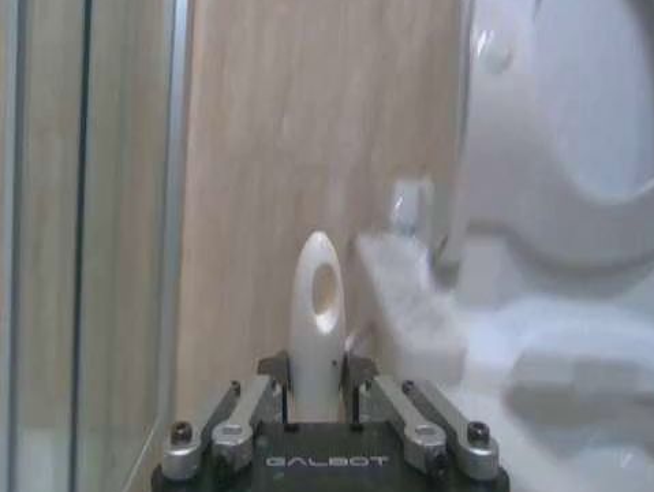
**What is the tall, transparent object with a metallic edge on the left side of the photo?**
A glass panel

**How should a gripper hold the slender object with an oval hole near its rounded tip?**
Firmly, by its opposite sides

**How far do you reckon pixel x=40, y=278 is from the spot at x=318, y=310? (in cm) Round it. Spell it out.**
thirty-nine centimetres

**whats closer to the camera pixel x=40, y=278 or pixel x=221, y=58**
pixel x=40, y=278

**camera to the spot at x=318, y=310 distance pls
(in cm) Round it. Spell it out.**
nineteen centimetres

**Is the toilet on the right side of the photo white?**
Yes, the toilet is white.

